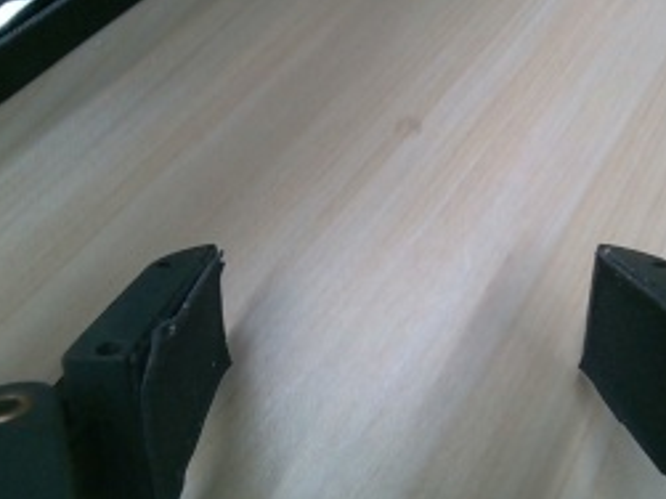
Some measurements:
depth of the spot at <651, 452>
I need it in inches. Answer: From the look of it, the spot at <651, 452> is 3.1 inches from the camera.
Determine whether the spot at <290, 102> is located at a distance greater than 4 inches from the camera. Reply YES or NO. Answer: YES
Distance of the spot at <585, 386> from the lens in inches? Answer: The depth of the spot at <585, 386> is 4.2 inches.
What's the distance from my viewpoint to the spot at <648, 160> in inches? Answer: The spot at <648, 160> is at a depth of 5.2 inches.
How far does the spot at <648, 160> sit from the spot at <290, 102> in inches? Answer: distance from the spot at <290, 102> to the spot at <648, 160> is roughly 3.4 inches
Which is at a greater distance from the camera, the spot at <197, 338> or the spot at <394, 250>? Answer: Between the spot at <394, 250> and the spot at <197, 338>, the one that lies farther from the camera is the spot at <394, 250>.
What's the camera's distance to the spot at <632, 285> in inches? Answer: In camera coordinates, the spot at <632, 285> has a depth of 3.1 inches.
